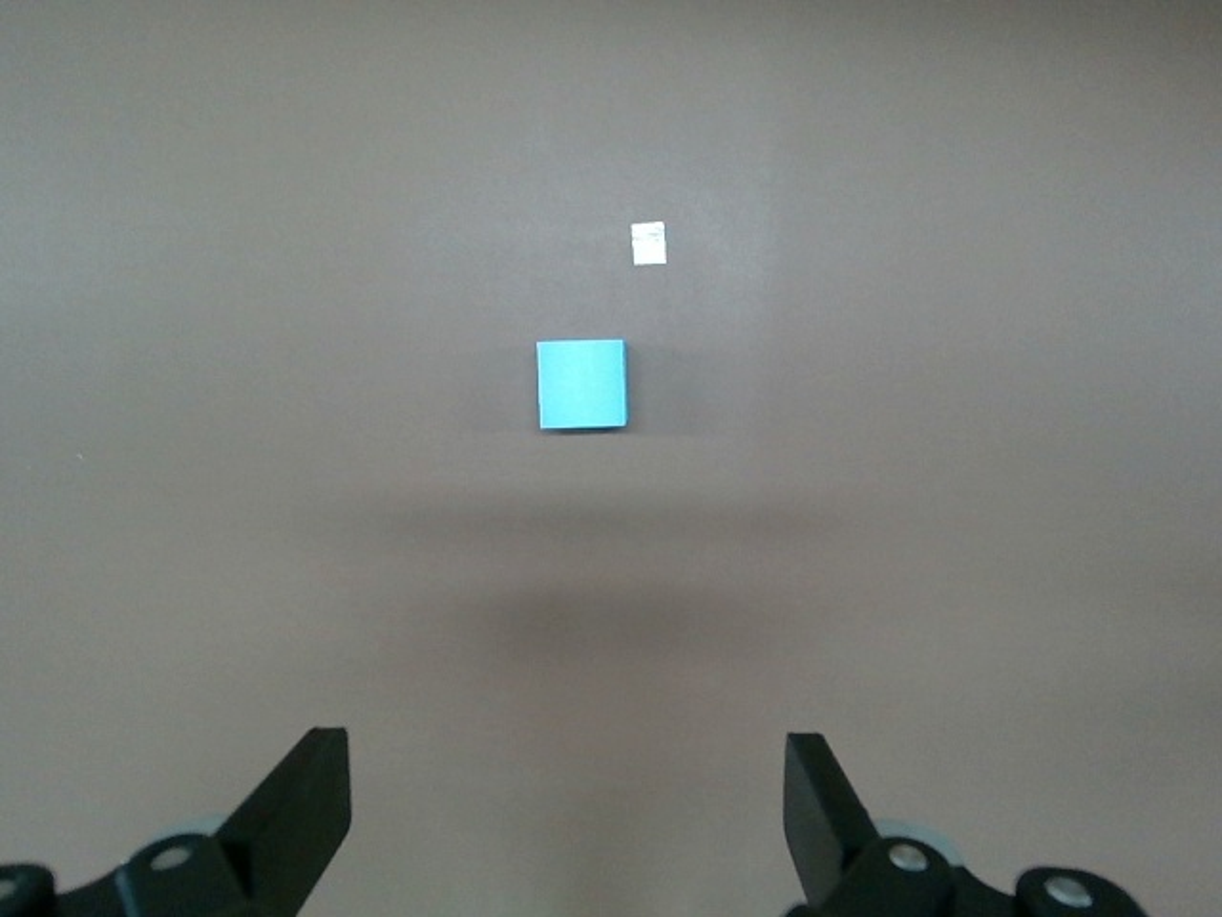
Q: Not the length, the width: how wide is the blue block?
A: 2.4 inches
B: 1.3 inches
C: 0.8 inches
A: A
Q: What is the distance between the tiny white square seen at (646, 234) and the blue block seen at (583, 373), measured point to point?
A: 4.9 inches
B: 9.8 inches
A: A
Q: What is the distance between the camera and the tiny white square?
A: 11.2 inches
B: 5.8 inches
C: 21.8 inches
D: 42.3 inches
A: C
